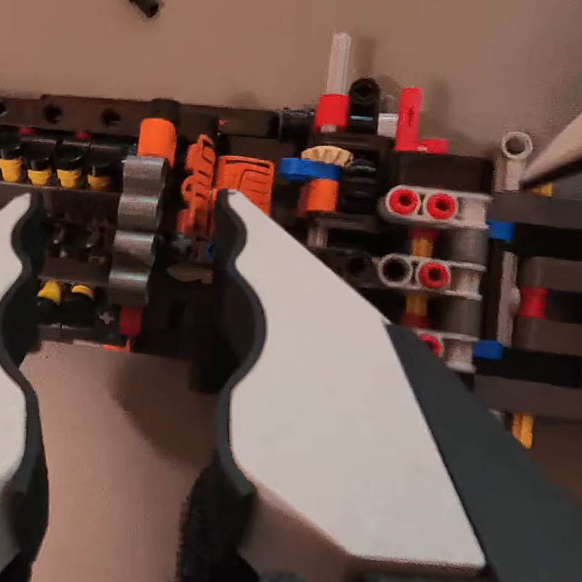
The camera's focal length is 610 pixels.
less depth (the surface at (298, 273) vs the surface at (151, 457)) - The surface at (298, 273)
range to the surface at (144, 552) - 17.6 cm
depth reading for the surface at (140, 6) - 17.4 cm
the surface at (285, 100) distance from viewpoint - 18.2 cm
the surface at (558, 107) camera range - 18.9 cm
